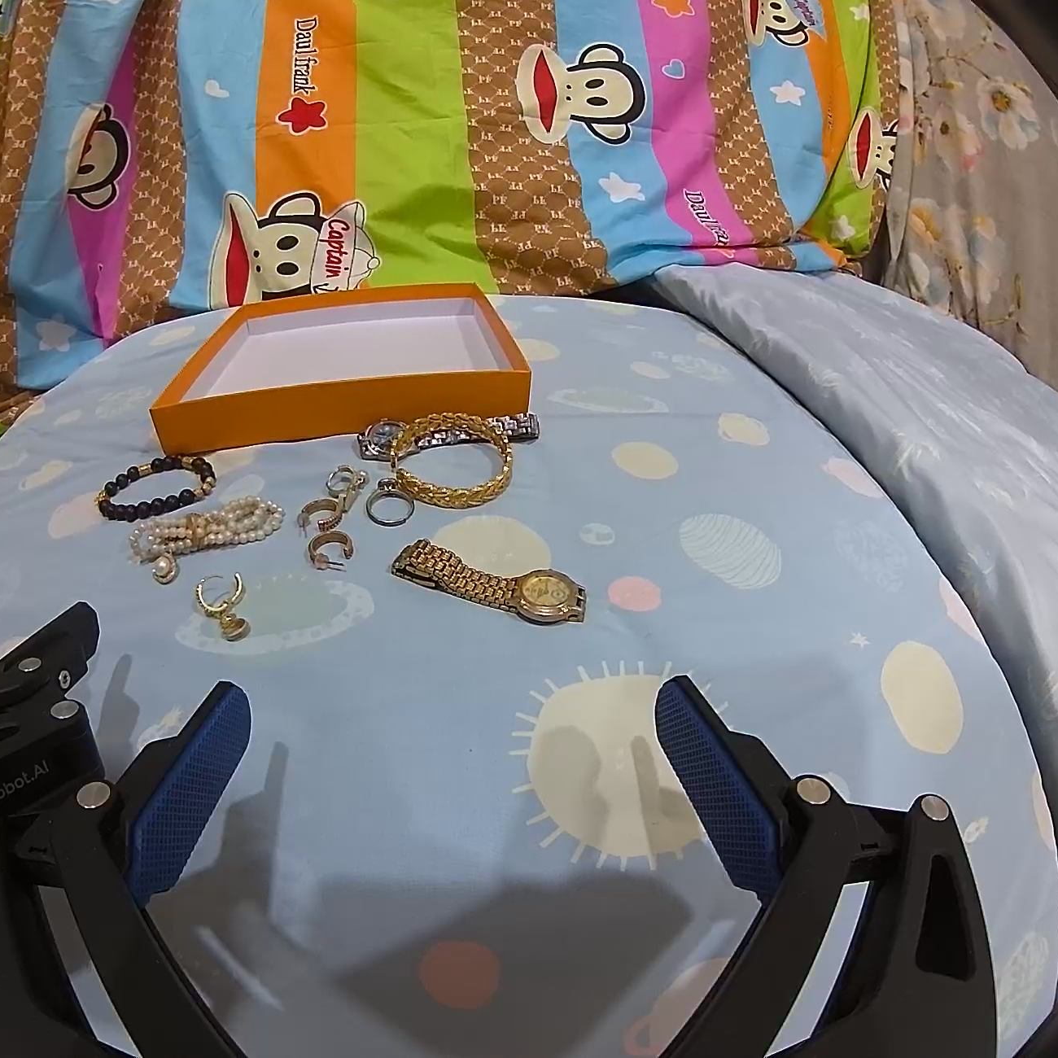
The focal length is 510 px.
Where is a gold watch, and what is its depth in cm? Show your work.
Location: (543, 596)
Opposite edges: (394, 560), (584, 606)
Span in the image = √((584 - 394)² + (606 - 560)²) = 195 px
Actual span ≈ 7.1 cm
Distance = focal length · actual span / span in the image = 510 · 7.1 / 195 = 18.6 cm
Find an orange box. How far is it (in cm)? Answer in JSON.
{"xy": [317, 365], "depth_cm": 33.1}
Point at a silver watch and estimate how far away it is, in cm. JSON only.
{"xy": [521, 427], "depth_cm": 25.0}
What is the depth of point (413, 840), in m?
0.12
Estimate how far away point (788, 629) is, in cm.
16.1
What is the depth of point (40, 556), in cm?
19.6
